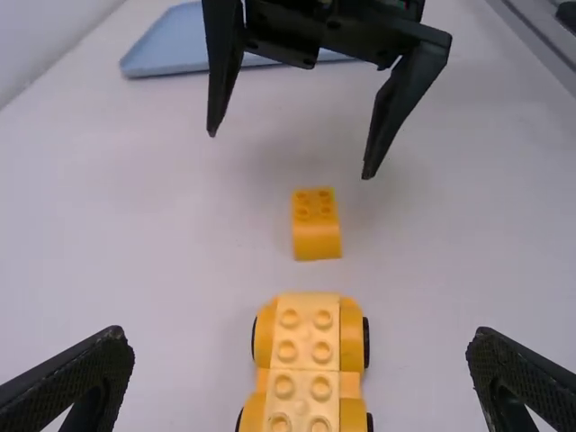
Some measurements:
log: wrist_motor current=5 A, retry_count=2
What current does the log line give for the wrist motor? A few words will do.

5 A

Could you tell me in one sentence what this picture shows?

A studded toy-brick shape with rounded sides and a small separate block sit on a pale surface, with black gripper fingers around them and a flat bluish tray behind.

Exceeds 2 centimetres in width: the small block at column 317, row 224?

Yes

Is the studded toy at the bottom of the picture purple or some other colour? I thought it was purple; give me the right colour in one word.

Yellow

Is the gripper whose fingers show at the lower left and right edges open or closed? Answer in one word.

Open

